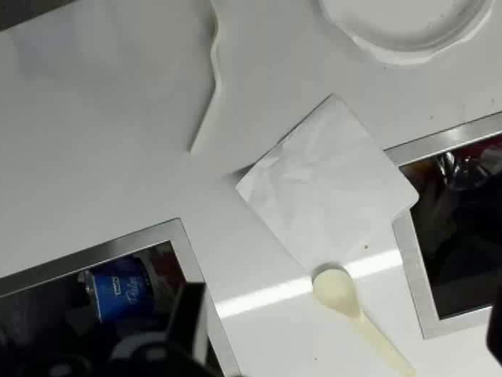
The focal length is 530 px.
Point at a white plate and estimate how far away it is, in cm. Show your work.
Location: (405, 23)
Edge pixels: (337, 26), (481, 26)
Apparent size = 481 − 337 = 144 px
Real size ≈ 11.3 cm
Distance = focal length × real size ÷ apparent size = 530 × 11.3 ÷ 144 = 41.6 cm
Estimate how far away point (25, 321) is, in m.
0.73
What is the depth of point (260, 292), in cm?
50.1
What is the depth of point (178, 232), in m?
0.49
